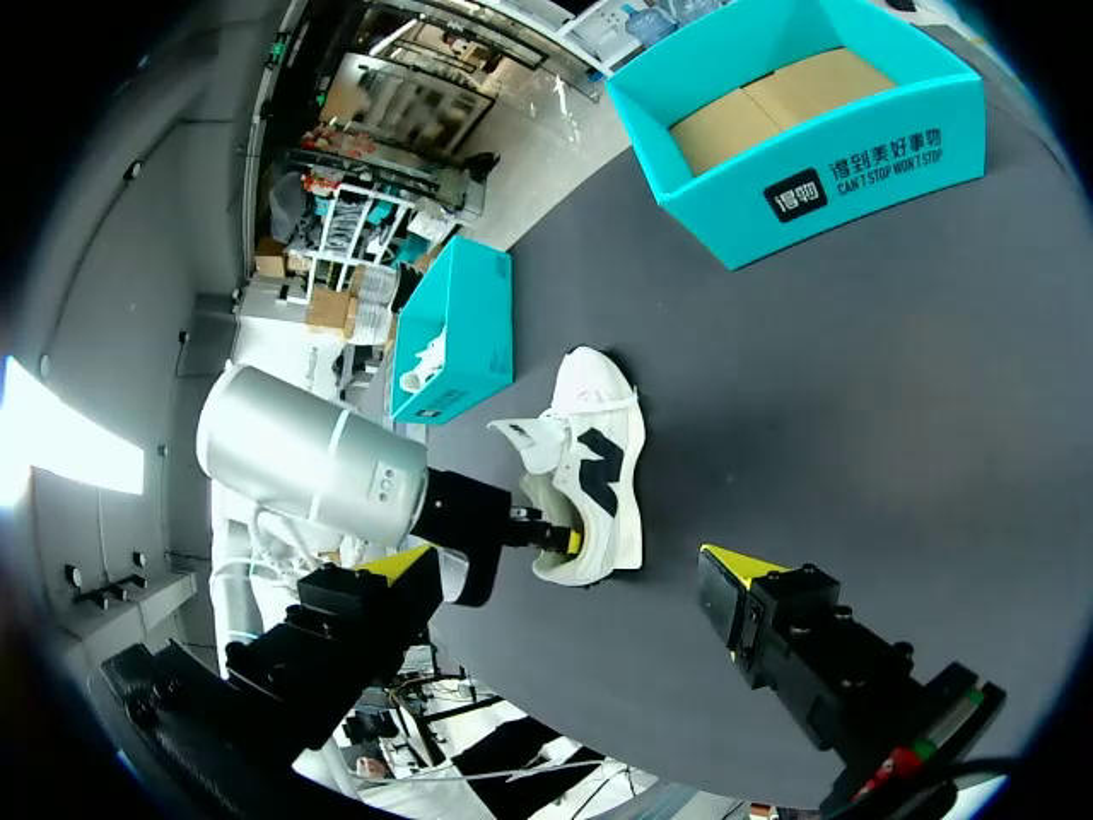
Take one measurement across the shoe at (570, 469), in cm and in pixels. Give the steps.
Physical size ≈ 13.7 cm
Edges: (526, 483), (640, 448)
Apparent size = sqrt((640 - 526)^2 + (483 - 448)^2) = 119 px
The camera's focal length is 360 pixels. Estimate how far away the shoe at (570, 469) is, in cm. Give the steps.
Depth = focal length * physical size / apparent size = 360 * 13.7 / 119 = 41.4 cm
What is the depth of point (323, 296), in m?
2.242
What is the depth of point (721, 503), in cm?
33.8
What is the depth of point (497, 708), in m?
1.977
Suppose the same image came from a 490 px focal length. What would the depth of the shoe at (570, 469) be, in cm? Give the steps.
Depth = focal length * physical size / apparent size = 490 * 13.7 / 119 = 56.4 cm
